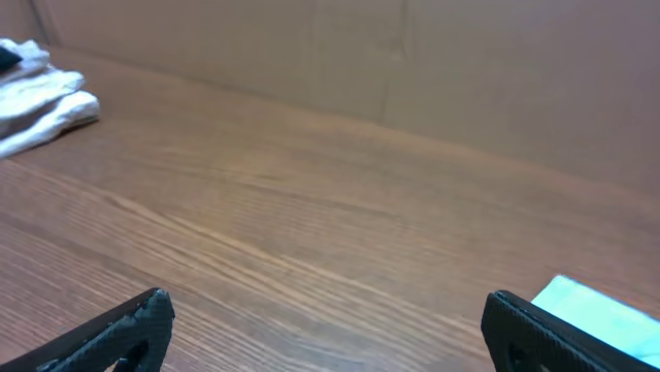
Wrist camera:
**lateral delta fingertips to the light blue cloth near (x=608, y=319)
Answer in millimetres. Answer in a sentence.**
The left-right offset of the light blue cloth near (x=608, y=319) with respect to the end effector is 265 millimetres to the right.

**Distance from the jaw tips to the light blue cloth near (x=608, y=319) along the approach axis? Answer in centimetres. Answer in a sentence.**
In the pointing direction, the distance still to close between the jaws and the light blue cloth near (x=608, y=319) is 16.2 centimetres.

